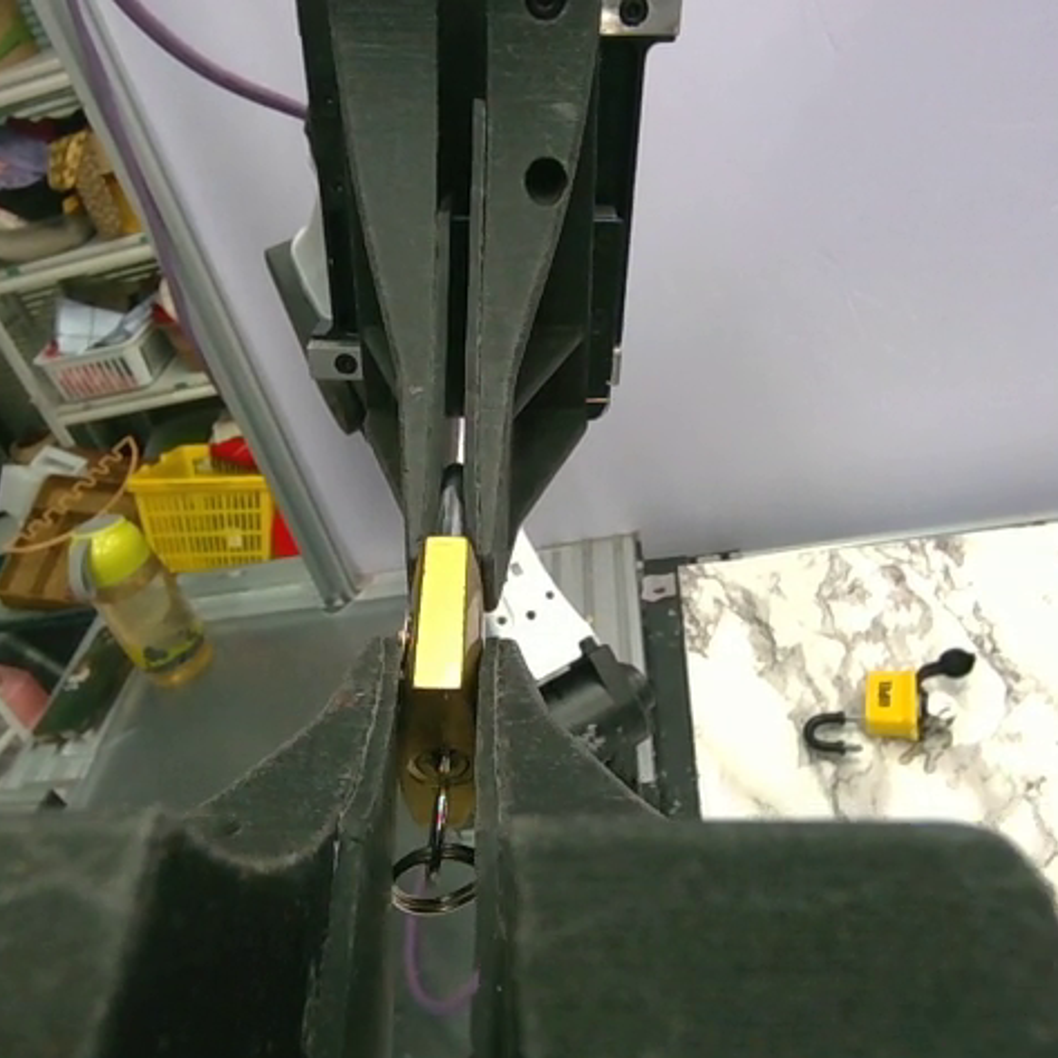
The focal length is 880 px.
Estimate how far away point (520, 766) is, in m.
0.09
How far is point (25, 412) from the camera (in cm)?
261.1
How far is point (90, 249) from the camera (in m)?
2.11
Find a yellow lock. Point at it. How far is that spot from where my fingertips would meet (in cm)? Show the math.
Where the fingertips would meet: at (450, 658), depth ≈ 14.9 cm
Yellow lock: at (891, 692), depth ≈ 61.1 cm
Ahead = object depth - fingertip depth = 61.1 - 14.9 = 46.2 cm
Right of the fingertips ≈ 28.9 cm
Down from the fingertips ≈ 8.6 cm
Distance = √(ahead² + right² + down²) = √(46.2² + 28.9² + 8.6²) = 55.2 cm
